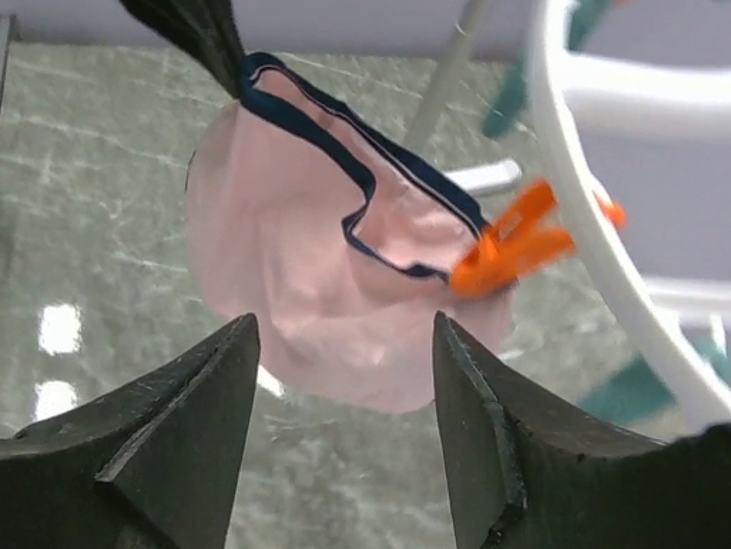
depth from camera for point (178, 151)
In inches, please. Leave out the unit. 25.3
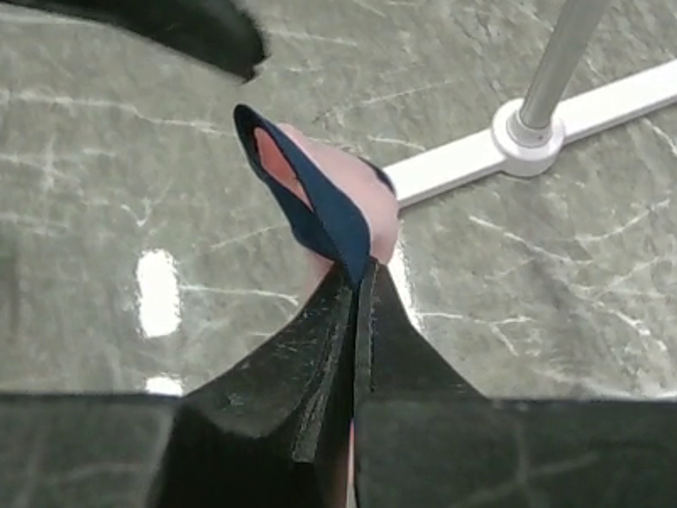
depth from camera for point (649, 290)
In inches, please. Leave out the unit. 19.0
